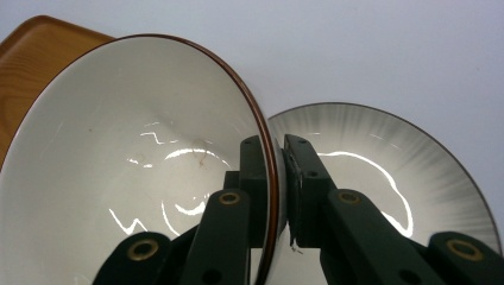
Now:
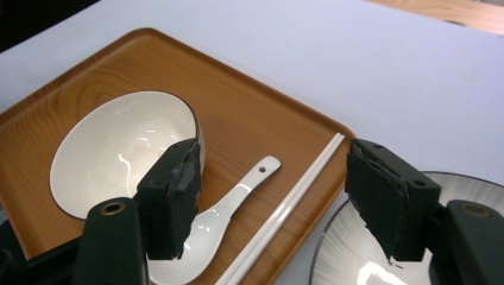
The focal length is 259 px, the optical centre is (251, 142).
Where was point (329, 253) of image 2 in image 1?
hidden
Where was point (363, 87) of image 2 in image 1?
[257, 34]
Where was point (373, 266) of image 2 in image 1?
hidden
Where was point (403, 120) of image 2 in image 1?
[294, 59]
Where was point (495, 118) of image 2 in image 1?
[373, 39]
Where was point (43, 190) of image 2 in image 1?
out of view
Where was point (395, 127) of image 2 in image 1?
[287, 68]
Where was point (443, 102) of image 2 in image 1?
[330, 34]
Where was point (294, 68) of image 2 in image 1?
[192, 29]
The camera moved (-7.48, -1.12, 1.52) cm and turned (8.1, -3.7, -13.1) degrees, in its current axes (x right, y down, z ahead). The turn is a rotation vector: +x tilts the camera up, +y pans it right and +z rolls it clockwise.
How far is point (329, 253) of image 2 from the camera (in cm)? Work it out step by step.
Match in image 1: hidden, so can't triangulate
Estimated depth ≈ 17.7 cm
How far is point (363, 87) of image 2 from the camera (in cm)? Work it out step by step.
Match in image 1: (257, 34)
Lens distortion: small
Corrected for the turn = (257, 34) rotated by (-8.1, 3.7, 13.1) degrees = (292, 80)
Shift in x = 292 - 363 = -71 px
Pixels from centre = 292 - 251 = 41 px
Depth = (focal length · move right - pixels from centre · move ahead) / shift = (259 · (-7.48) - 41 · 1.52) / (-71) = (-1937.32 - 62.32) / (-71) = -1999.64 / (-71) = 28.2 cm
